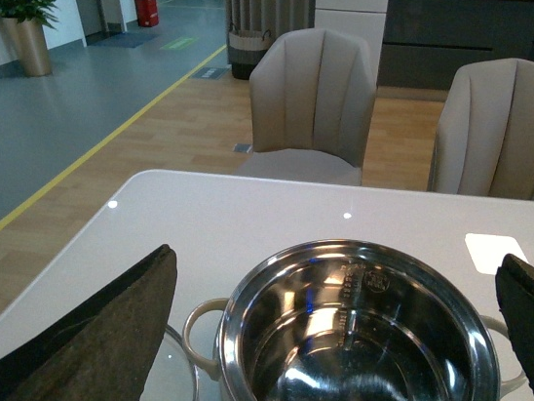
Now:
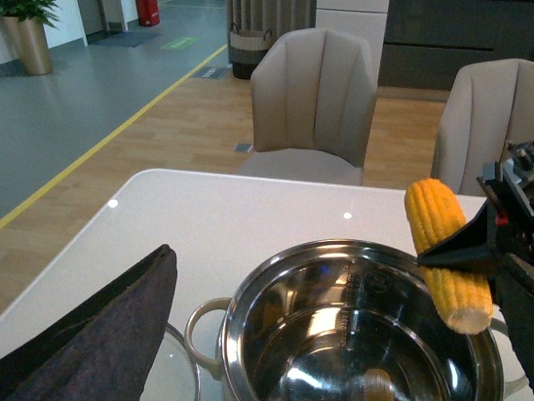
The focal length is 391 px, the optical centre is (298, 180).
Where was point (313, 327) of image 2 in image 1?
[311, 327]
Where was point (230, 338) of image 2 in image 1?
[227, 338]
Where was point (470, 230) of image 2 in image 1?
moved
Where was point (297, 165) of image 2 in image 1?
[296, 165]
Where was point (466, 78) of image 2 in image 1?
[464, 78]
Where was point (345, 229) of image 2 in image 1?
[344, 229]
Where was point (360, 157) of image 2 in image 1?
[359, 157]
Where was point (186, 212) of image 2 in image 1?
[185, 212]
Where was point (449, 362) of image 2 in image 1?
[446, 362]
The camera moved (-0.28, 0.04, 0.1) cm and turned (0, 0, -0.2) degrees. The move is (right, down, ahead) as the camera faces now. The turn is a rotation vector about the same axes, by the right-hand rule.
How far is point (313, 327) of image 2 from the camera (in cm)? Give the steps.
Same point in image 1: (311, 327)
Lens distortion: small
Without the rotation = (311, 327) rotated by (0, 0, 0.2) degrees = (310, 327)
Shift in x = 310 − 313 = -3 px, too small to triangulate
Depth by eye ≈ 43.4 cm
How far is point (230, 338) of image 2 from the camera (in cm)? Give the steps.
Same point in image 1: (227, 338)
Lens distortion: small
Without the rotation = (227, 338) rotated by (0, 0, 0.2) degrees = (226, 338)
Shift in x = 226 − 230 = -4 px, too small to triangulate
Depth by eye ≈ 33.9 cm
